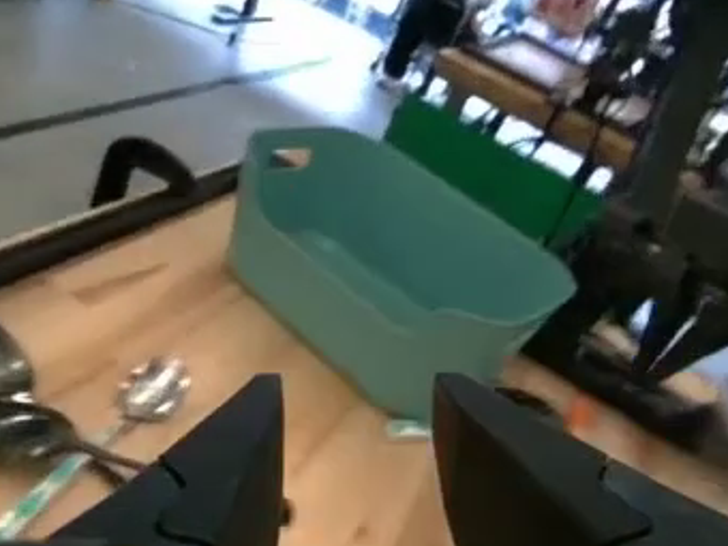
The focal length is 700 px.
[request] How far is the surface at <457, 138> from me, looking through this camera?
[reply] 185.8 cm
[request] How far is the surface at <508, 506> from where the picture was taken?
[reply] 7.9 cm
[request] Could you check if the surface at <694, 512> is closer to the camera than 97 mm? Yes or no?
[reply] yes
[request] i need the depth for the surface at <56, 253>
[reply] 51.8 cm
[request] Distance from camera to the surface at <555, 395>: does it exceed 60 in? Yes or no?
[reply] no
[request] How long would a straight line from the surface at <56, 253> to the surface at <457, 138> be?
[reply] 146.2 cm
